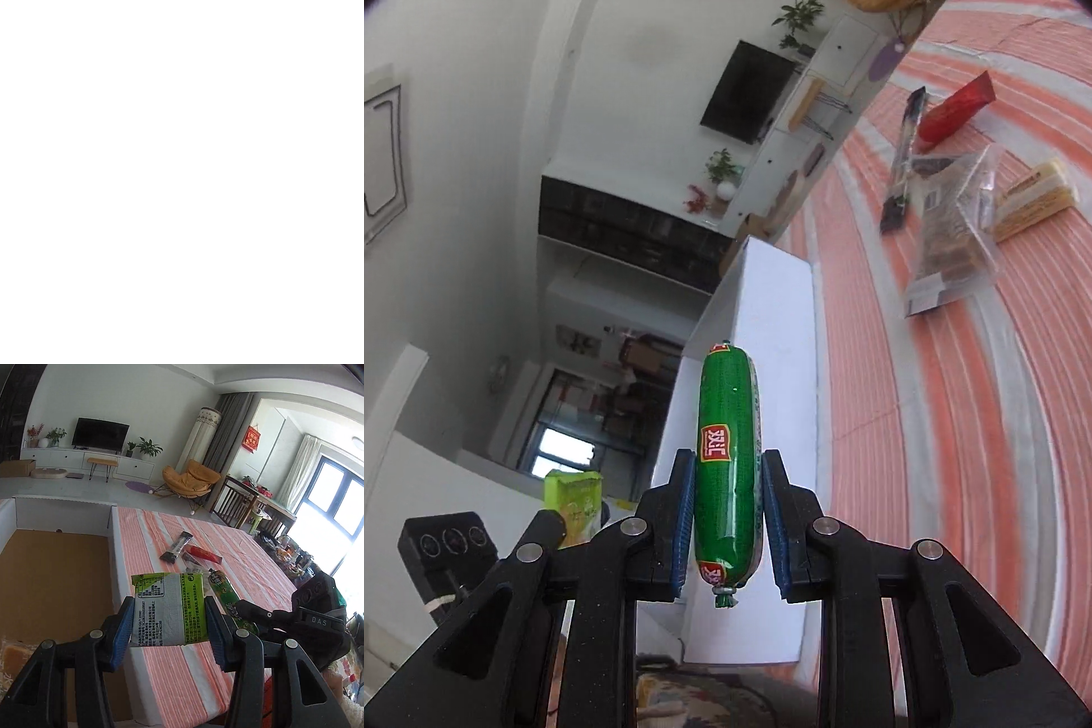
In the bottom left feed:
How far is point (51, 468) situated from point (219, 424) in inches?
112.13

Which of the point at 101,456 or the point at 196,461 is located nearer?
the point at 101,456

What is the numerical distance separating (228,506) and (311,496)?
1978 millimetres

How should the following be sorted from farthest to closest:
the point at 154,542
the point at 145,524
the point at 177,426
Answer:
1. the point at 177,426
2. the point at 145,524
3. the point at 154,542

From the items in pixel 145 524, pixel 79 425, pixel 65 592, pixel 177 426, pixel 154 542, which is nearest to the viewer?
pixel 65 592

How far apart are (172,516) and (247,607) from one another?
64.0cm

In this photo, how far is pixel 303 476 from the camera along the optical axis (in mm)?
2553

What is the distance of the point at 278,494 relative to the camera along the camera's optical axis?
311.7 centimetres

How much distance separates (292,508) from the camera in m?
2.968

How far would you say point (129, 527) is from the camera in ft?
1.836

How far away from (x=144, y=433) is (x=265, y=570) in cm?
277.8

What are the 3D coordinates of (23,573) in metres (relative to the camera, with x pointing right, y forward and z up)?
(-0.332, 0.243, -0.052)

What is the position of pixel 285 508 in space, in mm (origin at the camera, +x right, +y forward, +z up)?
(1812, 2576, 666)

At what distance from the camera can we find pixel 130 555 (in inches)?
17.68

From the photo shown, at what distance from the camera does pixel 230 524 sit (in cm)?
247.2

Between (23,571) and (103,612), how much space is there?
0.208m

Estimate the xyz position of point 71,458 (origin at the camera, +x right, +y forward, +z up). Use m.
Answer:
(-1.662, 2.023, 1.392)

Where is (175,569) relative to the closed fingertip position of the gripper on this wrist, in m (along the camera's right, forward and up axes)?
(-0.009, 0.347, -0.021)

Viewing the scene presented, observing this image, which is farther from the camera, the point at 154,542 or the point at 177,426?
the point at 177,426

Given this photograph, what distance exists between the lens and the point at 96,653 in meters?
0.059

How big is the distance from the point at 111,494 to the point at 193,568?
190.5cm

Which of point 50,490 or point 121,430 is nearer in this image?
point 50,490

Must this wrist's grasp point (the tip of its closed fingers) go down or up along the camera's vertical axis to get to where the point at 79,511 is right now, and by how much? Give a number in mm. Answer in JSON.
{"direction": "up", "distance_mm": 137}

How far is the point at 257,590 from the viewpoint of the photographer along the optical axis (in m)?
0.553

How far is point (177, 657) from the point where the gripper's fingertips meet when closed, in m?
0.211

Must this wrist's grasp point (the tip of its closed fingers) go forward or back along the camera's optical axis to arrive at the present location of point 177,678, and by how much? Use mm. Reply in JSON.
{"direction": "forward", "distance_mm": 103}

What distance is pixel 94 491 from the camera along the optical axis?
191.1 cm
